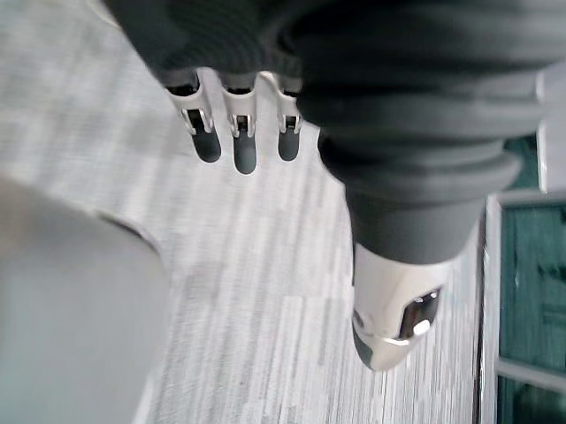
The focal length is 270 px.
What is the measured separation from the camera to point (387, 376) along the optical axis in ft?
3.583

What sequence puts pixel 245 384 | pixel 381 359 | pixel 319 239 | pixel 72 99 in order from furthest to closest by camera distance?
pixel 319 239
pixel 245 384
pixel 72 99
pixel 381 359

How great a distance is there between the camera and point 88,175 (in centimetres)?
49.6

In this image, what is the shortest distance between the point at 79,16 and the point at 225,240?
0.519 m

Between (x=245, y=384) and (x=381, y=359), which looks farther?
(x=245, y=384)

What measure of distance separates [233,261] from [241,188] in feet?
0.638

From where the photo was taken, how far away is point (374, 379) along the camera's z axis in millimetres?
1041

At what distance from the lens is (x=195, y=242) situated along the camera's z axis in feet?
2.053

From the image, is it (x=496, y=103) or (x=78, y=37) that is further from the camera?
(x=78, y=37)

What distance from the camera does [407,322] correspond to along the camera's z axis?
88 mm

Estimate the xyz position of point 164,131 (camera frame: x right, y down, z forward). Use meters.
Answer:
(-0.270, -0.189, 0.584)

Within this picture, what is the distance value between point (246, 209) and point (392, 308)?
2.155ft

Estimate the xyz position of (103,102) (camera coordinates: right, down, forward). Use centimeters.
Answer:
(-35.4, -22.0, 51.4)

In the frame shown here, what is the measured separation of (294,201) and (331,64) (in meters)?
0.778

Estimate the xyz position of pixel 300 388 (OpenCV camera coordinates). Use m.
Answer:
(0.033, 0.523, 0.823)

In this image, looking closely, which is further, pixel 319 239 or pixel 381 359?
pixel 319 239

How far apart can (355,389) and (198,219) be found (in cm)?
84.4

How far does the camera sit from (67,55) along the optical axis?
48.1 cm

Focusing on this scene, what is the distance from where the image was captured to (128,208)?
53.7 cm

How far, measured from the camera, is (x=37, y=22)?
1.489ft

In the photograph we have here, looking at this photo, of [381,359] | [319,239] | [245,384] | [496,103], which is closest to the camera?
[496,103]

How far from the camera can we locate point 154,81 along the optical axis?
57.4 cm

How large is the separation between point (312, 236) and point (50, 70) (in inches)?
27.89
